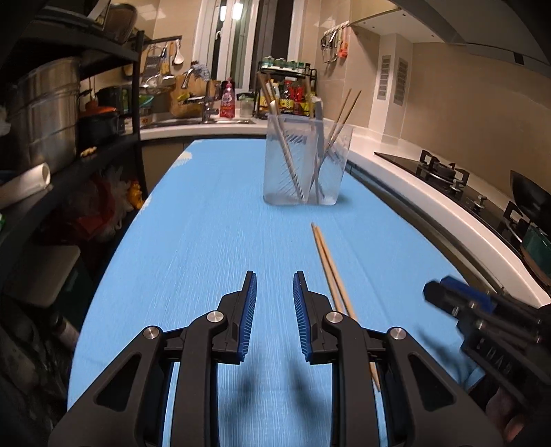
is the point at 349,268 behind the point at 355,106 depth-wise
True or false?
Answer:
False
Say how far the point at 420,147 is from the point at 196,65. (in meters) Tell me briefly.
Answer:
Approximately 1.309 m.
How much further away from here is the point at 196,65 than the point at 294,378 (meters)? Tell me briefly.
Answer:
My estimate is 0.748 m.
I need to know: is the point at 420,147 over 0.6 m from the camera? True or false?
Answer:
True
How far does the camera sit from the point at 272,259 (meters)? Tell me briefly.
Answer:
About 0.249 m.
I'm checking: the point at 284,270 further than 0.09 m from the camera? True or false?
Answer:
True
